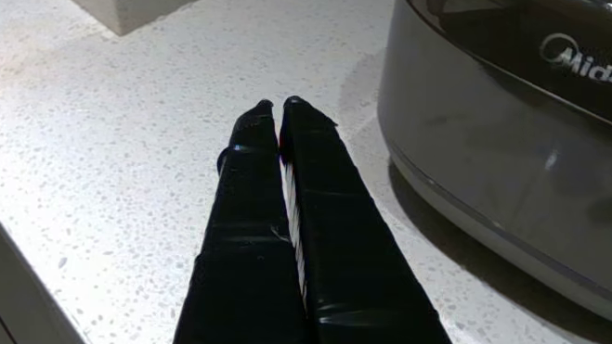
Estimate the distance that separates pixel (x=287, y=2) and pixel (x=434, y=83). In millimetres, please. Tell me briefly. 303 mm or so.
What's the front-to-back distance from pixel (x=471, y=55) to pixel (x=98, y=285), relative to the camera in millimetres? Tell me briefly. 75 mm behind.
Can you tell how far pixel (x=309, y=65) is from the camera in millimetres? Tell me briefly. It's 494 mm away.
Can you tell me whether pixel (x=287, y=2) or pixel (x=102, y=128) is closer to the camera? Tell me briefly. Pixel (x=102, y=128), it seems.
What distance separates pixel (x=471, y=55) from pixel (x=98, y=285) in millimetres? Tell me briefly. ~237 mm
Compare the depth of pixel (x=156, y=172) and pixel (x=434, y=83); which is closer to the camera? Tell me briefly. It looks like pixel (x=434, y=83) is nearer.
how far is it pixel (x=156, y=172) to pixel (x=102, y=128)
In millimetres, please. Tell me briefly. approx 64 mm
